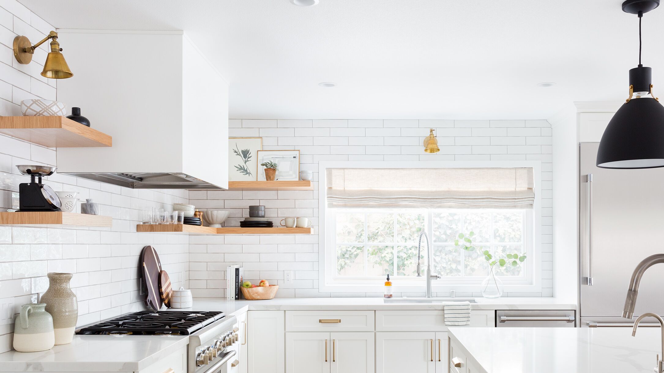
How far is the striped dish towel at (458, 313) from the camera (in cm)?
379.9
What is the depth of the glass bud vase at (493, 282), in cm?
435.5
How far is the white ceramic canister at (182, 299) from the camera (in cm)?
357.0
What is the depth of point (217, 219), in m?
4.188
